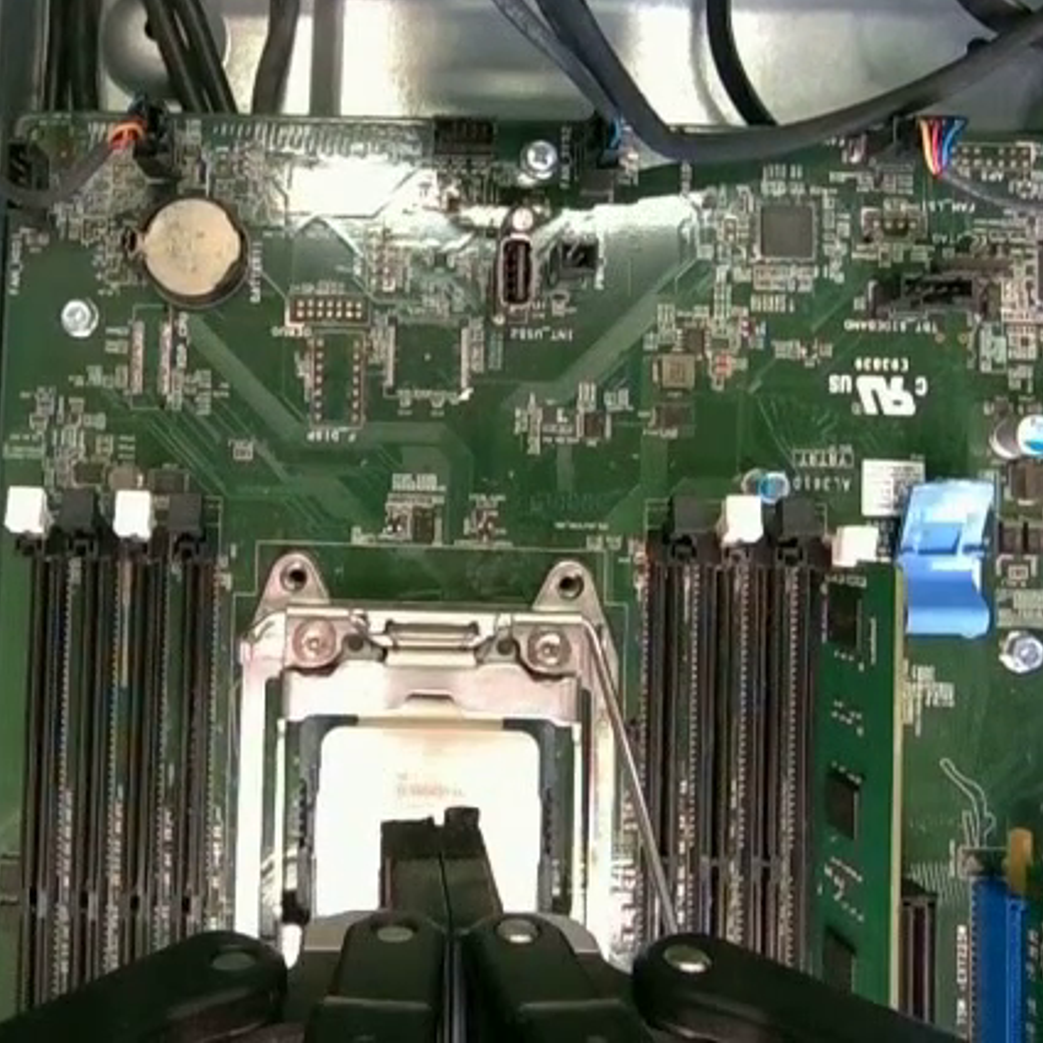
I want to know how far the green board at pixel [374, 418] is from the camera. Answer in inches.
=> Approximately 7.9 in.
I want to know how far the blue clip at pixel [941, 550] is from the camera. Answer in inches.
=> Approximately 7.7 in.
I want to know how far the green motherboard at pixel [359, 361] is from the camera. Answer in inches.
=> Approximately 7.9 in.
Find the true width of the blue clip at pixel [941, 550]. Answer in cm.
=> My estimate is 1.7 cm.
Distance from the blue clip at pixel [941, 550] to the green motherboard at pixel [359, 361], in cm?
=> Looks like 12.3 cm.
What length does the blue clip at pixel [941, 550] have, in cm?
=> Maybe 3.0 cm.
